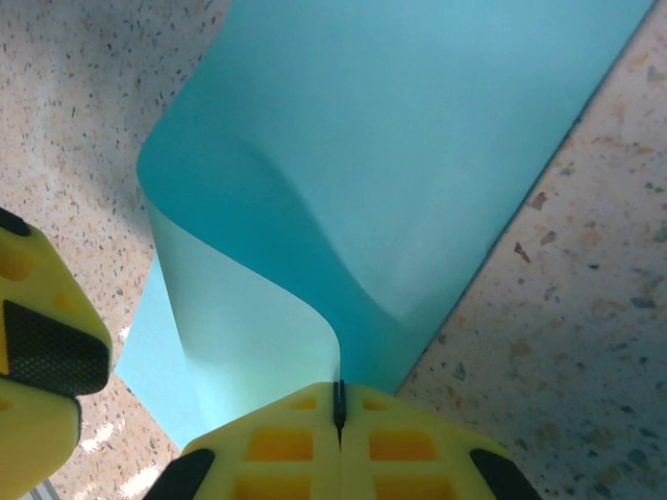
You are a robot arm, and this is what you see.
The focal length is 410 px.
### How far off is the spot at (265, 260) from whoever took this picture, in cm?
11.3

### Camera-to-spot at (643, 427) range, in cm?
7.1

### What's the depth to the spot at (79, 292), in cm?
9.5

### What is the distance between the spot at (94, 389) and the spot at (79, 292), measured point to point, in cm?
2.3

### Could you check if the spot at (518, 373) is closer to the camera than 5.6 centimeters?
no

### Distance from camera: which is greater, the spot at (22, 47) or the spot at (94, 389)?
spot at (22, 47)

